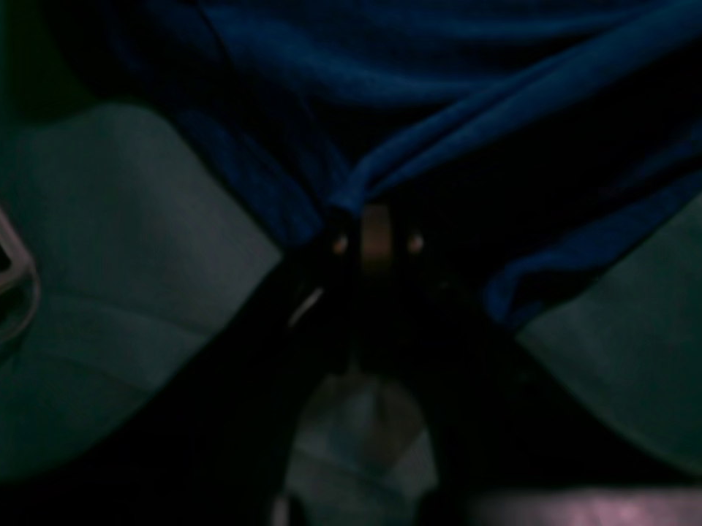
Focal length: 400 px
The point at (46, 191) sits 18.7 cm from the camera.
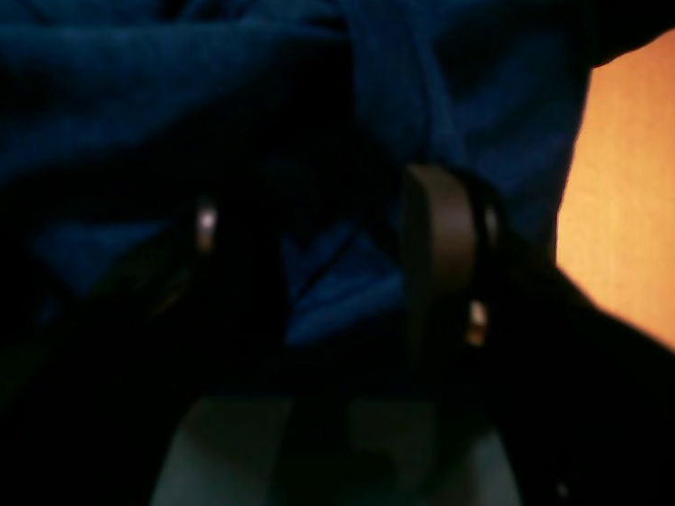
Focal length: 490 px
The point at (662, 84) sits 142.9 cm from the camera.
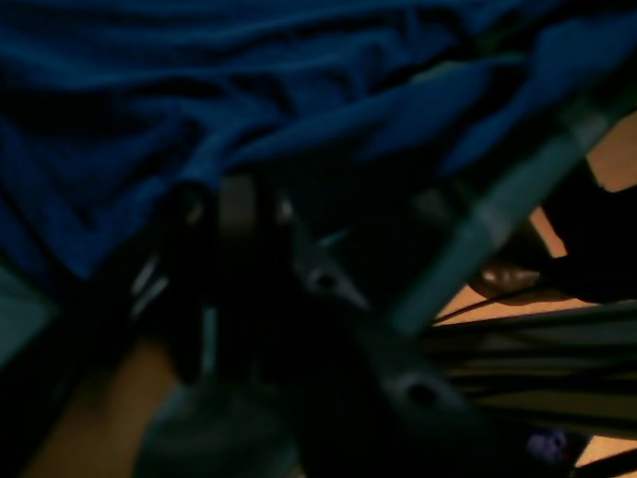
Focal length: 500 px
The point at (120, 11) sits 28.0 cm from the camera.
